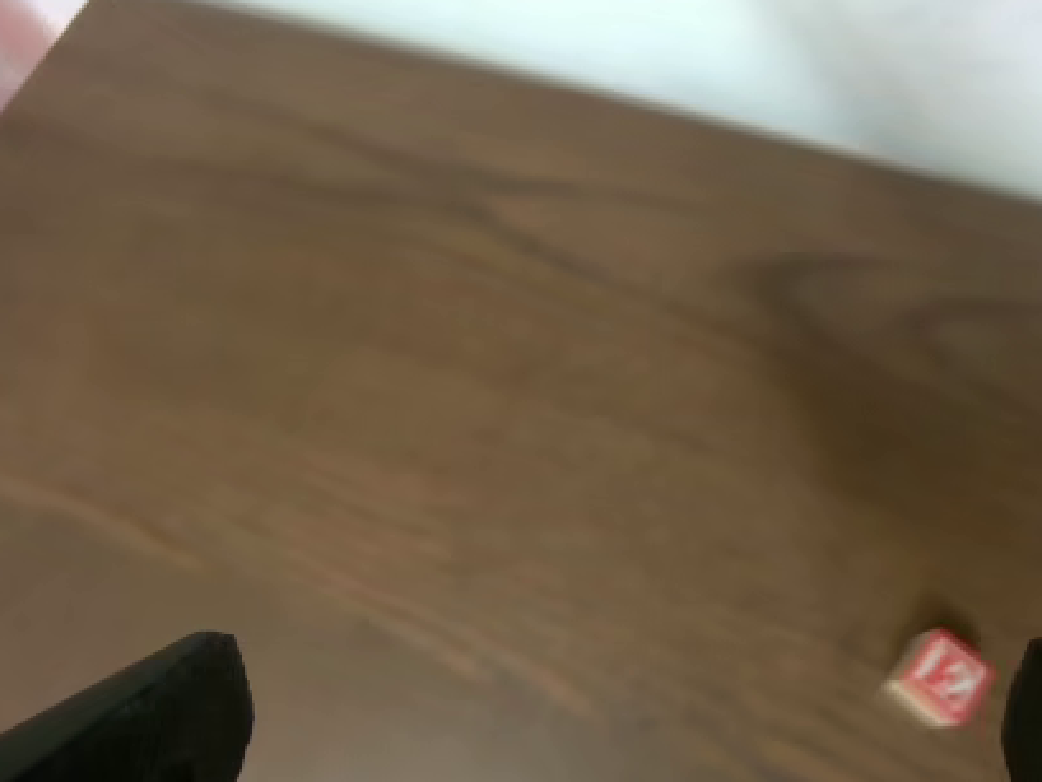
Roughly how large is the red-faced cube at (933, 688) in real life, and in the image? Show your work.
True size ≈ 3.8 cm
Edges: (914, 715), (965, 648)
Size in pixels = √((965 − 914)² + (715 − 648)²) = 84 px
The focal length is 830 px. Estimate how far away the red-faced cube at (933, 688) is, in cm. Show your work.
Distance from the camera = focal length × true size / size in pixels = 830 × 3.8 / 84 = 37.5 cm
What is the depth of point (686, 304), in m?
0.473
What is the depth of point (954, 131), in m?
0.503
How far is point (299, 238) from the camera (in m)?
0.501
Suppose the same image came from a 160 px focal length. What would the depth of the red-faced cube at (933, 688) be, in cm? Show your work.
Distance from the camera = focal length × true size / size in pixels = 160 × 3.8 / 84 = 7.2 cm
